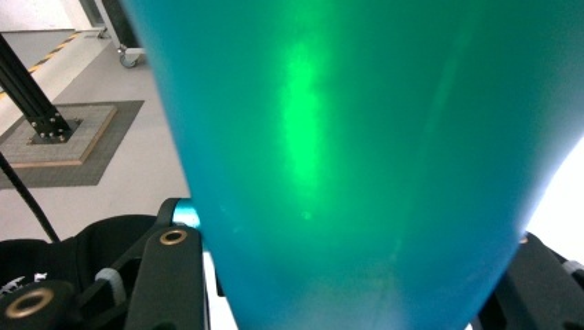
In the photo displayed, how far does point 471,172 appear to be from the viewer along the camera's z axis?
45 mm

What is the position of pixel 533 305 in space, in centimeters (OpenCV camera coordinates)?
(5.0, 2.9, 6.1)

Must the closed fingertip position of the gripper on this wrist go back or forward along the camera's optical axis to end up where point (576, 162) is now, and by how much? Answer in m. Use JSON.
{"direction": "forward", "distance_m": 0.188}

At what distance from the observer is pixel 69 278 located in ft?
0.946

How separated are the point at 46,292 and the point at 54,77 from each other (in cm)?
226.2

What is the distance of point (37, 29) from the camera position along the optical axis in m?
2.325

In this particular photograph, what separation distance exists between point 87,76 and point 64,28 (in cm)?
97.3

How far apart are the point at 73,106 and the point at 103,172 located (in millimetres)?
481

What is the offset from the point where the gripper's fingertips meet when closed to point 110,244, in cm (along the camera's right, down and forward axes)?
(-20.6, 8.0, 21.2)

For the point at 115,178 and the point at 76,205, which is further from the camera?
the point at 115,178

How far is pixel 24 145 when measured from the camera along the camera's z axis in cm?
119.4

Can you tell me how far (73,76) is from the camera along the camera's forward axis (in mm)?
1803

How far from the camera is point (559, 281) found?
0.219 ft

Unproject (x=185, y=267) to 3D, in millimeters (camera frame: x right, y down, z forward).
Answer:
(-24, 24, 68)

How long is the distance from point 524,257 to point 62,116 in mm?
1643

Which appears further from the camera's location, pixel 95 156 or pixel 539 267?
pixel 95 156

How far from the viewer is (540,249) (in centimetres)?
7.5

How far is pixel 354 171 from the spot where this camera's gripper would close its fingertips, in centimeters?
6.7

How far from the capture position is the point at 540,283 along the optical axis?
6.6 centimetres

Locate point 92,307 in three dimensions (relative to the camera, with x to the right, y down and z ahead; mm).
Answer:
(-45, 33, 67)

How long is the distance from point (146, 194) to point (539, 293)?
1.172 metres

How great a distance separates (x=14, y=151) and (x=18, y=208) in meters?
0.231

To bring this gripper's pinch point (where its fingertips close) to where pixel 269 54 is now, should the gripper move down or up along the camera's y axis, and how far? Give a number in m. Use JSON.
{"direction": "up", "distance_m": 0.021}

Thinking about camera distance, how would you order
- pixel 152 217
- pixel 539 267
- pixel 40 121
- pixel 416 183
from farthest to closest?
pixel 40 121, pixel 152 217, pixel 539 267, pixel 416 183

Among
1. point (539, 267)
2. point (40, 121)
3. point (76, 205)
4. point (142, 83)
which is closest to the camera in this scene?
point (539, 267)

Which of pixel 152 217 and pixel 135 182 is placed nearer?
pixel 152 217

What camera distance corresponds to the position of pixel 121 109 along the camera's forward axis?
59.60 inches
